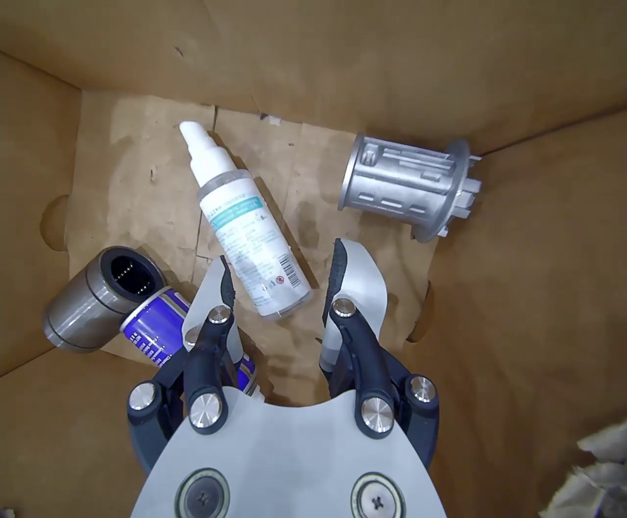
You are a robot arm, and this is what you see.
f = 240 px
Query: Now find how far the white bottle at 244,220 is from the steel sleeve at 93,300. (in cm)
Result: 10.5 centimeters
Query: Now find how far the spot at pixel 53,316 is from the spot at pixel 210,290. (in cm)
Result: 13.7 centimeters
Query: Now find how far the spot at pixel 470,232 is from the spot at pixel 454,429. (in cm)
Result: 10.2 centimeters
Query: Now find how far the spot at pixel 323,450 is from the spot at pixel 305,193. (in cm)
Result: 14.3 centimeters
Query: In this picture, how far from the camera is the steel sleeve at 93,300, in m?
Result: 0.147 meters
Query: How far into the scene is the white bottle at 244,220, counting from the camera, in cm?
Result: 14.2 centimeters
